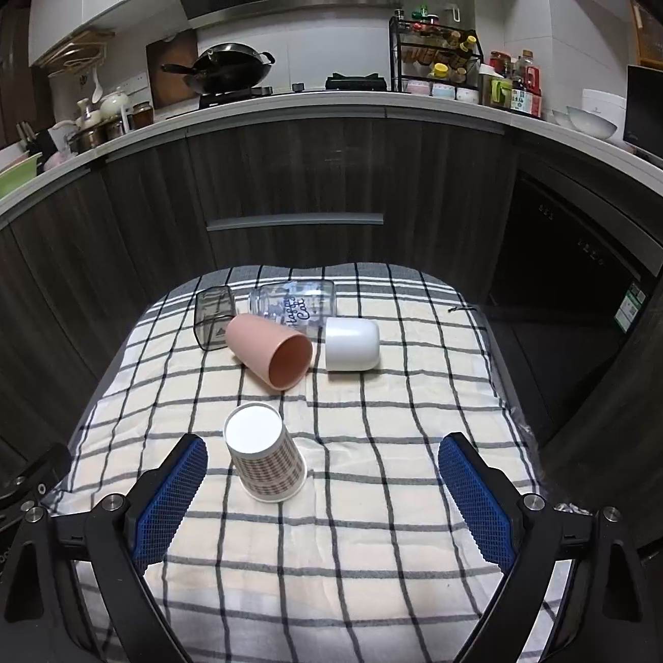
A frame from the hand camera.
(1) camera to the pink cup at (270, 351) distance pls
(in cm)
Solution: 35.0 cm.
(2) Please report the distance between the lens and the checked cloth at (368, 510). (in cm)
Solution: 27.9 cm.
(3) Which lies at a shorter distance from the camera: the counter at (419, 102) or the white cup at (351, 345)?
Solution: The white cup.
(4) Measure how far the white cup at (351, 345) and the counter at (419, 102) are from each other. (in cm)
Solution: 74.7 cm.
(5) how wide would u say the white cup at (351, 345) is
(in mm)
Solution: 65 mm.
